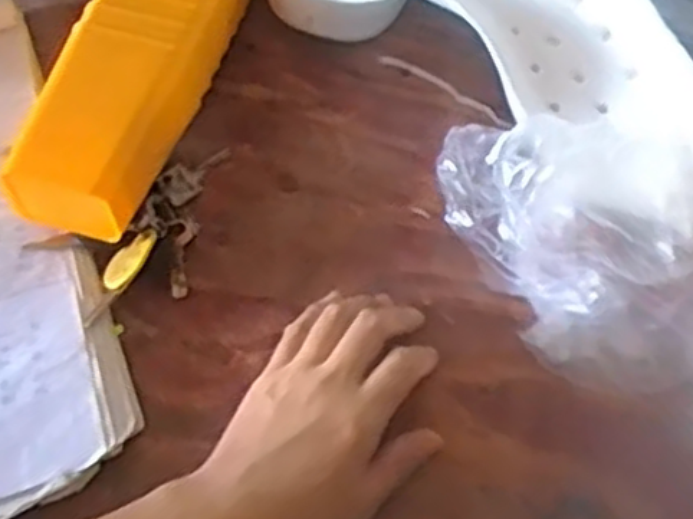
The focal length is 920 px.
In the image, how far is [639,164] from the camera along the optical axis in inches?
18.44

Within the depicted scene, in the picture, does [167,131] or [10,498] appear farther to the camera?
[167,131]

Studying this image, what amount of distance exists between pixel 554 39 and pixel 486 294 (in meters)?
0.156

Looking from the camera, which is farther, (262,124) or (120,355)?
(262,124)

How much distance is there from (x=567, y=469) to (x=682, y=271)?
0.121 meters

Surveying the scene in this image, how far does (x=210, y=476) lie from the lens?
45.1 centimetres

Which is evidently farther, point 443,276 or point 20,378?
point 443,276

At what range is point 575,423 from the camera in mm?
516

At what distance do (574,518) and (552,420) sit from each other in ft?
0.160

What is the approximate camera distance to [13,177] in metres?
0.472

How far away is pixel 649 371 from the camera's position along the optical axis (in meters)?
0.522

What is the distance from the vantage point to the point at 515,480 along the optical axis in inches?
19.93

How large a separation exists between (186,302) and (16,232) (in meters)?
0.101

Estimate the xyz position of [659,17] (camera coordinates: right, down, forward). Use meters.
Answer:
(0.185, -0.142, 0.530)

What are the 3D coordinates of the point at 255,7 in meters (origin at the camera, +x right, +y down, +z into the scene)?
(-0.060, -0.166, 0.591)

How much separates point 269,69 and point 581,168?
219 millimetres

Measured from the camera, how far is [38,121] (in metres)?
0.474

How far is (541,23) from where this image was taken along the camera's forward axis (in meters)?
0.541

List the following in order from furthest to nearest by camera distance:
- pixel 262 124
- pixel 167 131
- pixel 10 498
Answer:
pixel 262 124 → pixel 167 131 → pixel 10 498

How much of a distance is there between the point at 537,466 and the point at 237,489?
0.164m

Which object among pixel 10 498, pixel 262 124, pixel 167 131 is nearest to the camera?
pixel 10 498

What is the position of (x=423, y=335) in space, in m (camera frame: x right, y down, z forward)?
(0.042, 0.040, 0.515)

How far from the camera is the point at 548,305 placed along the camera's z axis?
1.704ft
